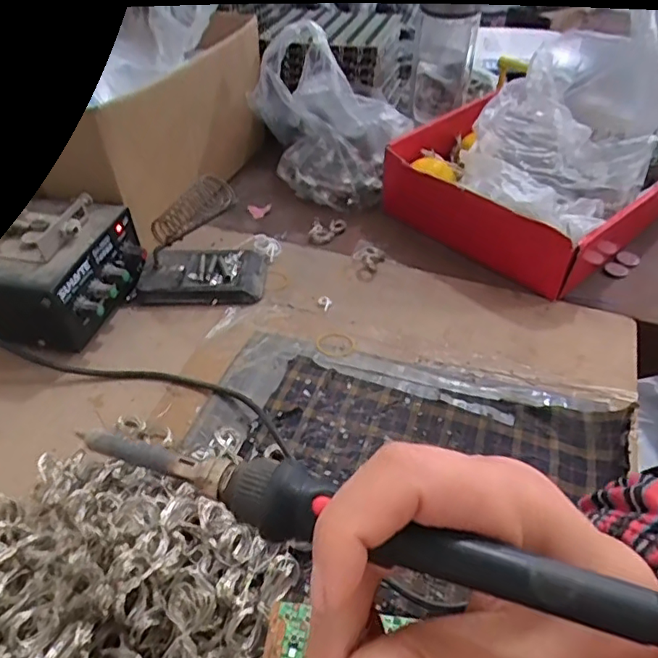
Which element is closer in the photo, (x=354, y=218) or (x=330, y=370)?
(x=330, y=370)

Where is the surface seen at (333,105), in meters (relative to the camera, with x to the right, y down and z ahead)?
(0.005, -0.220, 0.543)

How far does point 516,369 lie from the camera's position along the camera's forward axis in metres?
0.424

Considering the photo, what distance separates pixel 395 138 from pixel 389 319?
210mm

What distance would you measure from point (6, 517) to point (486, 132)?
50.6 centimetres

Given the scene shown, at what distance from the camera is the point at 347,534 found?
0.452 ft

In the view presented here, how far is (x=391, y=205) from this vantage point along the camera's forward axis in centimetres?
56.9

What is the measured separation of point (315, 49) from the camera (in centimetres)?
52.2

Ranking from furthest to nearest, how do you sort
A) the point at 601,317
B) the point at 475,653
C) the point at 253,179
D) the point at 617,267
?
the point at 253,179 > the point at 617,267 > the point at 601,317 > the point at 475,653

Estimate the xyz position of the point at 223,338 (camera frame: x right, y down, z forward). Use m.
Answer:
(-0.086, 0.007, 0.450)

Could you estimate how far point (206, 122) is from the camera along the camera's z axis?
558mm

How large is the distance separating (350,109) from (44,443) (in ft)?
1.297

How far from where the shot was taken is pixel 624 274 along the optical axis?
0.501 metres

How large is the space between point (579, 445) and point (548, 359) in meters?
0.082

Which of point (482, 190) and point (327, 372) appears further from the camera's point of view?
point (482, 190)

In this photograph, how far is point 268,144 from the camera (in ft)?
2.212

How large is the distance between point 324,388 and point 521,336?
16.9 cm

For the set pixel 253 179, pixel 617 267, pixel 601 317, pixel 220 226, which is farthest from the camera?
pixel 253 179

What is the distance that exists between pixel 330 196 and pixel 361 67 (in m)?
0.153

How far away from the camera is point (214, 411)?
39.1cm

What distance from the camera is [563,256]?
0.442m

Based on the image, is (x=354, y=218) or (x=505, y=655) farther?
(x=354, y=218)

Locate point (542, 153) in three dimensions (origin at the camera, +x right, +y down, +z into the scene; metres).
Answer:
(0.196, -0.160, 0.505)
